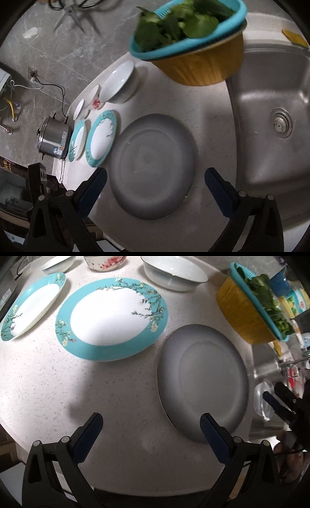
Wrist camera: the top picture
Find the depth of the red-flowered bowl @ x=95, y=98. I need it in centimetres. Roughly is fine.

37cm

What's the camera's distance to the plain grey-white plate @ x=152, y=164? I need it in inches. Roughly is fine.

8in

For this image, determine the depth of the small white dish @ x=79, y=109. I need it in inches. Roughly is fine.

19in

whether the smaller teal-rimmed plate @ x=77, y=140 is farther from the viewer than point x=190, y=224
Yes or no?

Yes

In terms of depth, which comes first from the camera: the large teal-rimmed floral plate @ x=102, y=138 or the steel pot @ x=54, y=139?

The large teal-rimmed floral plate

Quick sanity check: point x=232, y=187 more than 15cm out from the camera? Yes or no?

No

